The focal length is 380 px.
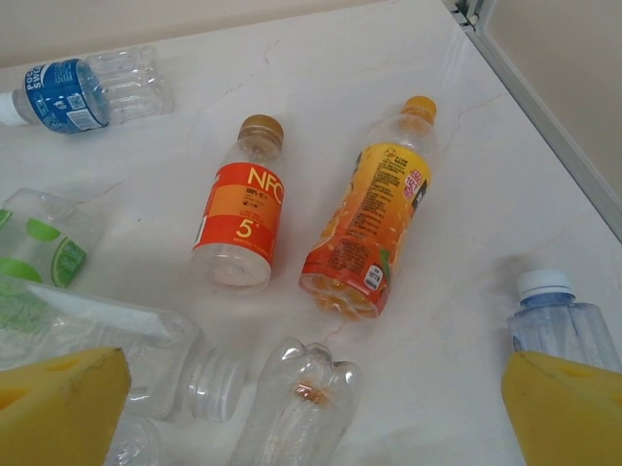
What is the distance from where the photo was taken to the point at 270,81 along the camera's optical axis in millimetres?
427

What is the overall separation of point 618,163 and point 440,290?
0.831 feet

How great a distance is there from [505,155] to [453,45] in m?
0.172

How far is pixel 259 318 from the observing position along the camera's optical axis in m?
0.293

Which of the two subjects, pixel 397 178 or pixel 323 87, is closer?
pixel 397 178

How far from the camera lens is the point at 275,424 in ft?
0.700

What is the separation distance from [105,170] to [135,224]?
0.252 feet

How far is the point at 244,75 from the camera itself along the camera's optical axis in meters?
0.433

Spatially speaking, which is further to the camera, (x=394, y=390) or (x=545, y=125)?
(x=545, y=125)

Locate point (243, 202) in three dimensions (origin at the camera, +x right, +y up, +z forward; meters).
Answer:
(-0.047, 0.022, 0.275)

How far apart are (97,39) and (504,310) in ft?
1.740

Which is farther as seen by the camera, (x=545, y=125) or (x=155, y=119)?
(x=545, y=125)

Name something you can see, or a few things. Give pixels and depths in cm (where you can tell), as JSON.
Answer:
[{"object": "clear bottles", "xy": [293, 402]}, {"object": "orange bottle", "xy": [374, 228], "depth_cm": 26.1}]

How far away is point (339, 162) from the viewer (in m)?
0.366

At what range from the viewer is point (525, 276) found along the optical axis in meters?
0.269

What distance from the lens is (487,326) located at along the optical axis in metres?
0.285

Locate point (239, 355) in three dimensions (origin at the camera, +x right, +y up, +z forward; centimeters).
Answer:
(-5.1, -9.0, 27.9)

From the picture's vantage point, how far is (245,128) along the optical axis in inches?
13.42
